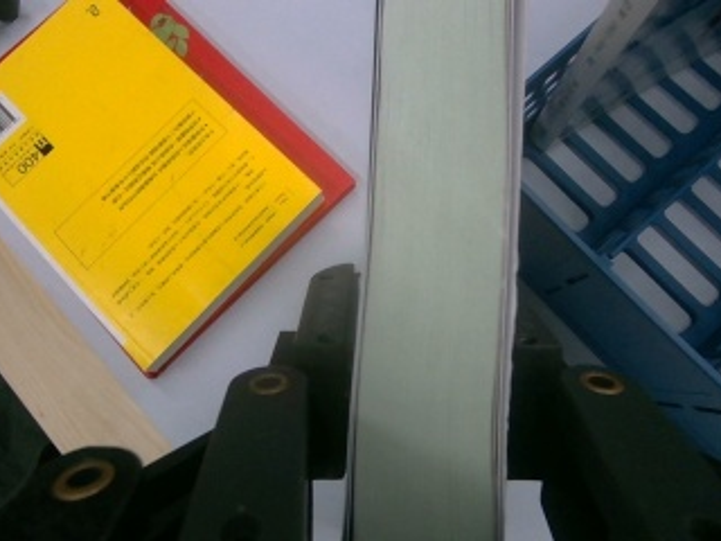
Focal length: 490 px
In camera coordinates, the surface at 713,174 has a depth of 30.0 cm.
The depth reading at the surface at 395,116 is 7.2 cm.
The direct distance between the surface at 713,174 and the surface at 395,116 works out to 31.4 cm.
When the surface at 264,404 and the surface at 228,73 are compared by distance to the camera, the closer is the surface at 264,404.
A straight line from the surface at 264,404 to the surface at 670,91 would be 35.1 cm long.
